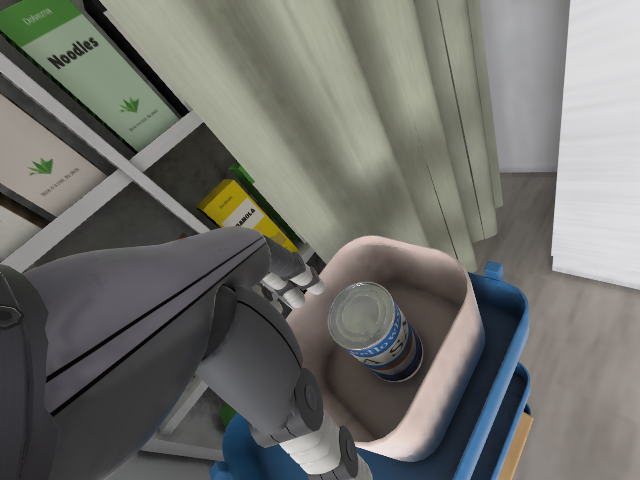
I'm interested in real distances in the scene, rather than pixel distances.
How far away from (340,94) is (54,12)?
399 millimetres

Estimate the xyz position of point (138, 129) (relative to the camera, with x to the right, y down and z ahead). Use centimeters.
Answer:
(-27.7, -16.9, 37.2)

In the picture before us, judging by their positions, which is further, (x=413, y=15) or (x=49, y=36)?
(x=413, y=15)

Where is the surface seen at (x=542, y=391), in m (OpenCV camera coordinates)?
(0.688, 0.469, 0.752)

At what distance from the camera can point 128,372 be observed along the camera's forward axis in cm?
4.3

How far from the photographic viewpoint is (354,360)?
406mm

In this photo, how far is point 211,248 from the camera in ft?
0.266

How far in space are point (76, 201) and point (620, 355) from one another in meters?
1.348

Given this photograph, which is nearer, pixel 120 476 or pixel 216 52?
pixel 216 52

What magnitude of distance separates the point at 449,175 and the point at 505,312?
0.525 meters

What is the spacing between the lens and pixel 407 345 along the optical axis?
0.313 meters

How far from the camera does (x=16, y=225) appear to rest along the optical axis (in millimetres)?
318

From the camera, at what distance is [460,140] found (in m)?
0.828

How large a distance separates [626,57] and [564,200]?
0.355 m

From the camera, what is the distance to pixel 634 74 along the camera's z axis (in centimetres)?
43.3

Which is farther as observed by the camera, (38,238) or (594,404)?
(594,404)

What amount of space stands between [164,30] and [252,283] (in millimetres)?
339

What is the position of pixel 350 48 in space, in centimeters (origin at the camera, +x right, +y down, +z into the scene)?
(5.3, -33.3, 42.3)

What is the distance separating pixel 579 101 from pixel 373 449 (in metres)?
0.739

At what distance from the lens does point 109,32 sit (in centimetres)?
36.1

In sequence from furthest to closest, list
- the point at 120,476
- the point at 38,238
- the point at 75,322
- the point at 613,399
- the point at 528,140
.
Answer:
the point at 528,140
the point at 613,399
the point at 120,476
the point at 38,238
the point at 75,322

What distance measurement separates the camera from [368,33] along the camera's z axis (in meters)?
0.518

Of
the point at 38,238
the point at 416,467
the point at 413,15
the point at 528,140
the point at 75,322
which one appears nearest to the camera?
the point at 75,322
